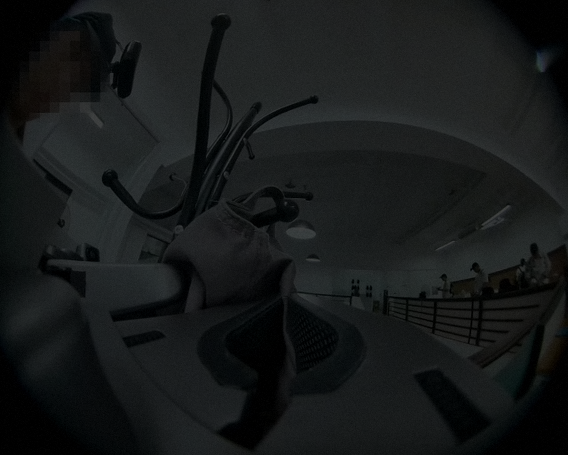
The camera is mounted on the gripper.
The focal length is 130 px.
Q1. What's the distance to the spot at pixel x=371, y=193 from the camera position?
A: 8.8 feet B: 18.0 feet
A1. A

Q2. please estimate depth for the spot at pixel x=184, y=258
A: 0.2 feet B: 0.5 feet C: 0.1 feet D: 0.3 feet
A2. D

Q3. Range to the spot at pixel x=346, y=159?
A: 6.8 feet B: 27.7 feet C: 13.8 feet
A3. A

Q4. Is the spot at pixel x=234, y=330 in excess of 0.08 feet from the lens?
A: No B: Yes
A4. B

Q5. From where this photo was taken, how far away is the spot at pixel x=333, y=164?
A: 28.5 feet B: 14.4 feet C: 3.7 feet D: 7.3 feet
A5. D

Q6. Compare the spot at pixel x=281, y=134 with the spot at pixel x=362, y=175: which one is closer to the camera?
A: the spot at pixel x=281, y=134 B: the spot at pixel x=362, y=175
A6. A

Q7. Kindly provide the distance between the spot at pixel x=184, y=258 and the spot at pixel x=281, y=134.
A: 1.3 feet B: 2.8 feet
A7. B

